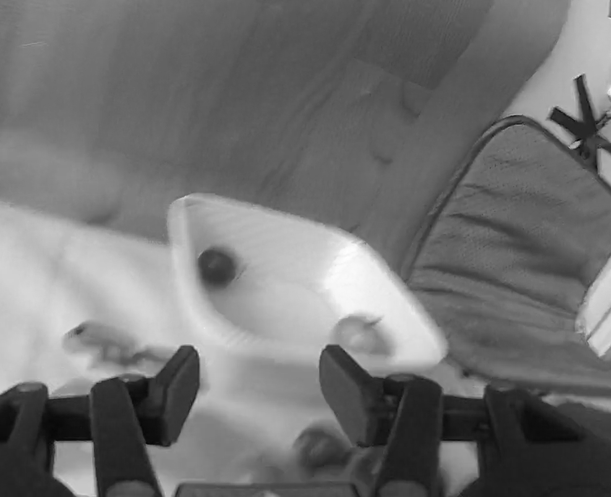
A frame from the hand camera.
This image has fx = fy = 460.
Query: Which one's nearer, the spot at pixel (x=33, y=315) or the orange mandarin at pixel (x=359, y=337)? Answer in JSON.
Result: {"answer": "spot at pixel (x=33, y=315)"}
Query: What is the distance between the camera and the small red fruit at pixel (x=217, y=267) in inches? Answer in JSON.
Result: {"answer_in": 12.9}
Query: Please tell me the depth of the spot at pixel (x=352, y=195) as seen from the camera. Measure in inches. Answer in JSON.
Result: {"answer_in": 17.5}
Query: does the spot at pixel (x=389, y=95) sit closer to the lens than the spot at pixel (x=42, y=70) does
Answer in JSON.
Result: {"answer": false}
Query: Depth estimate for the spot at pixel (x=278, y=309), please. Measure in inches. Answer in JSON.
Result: {"answer_in": 13.8}
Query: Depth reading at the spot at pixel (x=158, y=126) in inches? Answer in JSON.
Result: {"answer_in": 14.0}
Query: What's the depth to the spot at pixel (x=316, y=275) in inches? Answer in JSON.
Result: {"answer_in": 15.6}
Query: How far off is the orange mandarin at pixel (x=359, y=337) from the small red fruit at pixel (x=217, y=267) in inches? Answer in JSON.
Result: {"answer_in": 4.4}
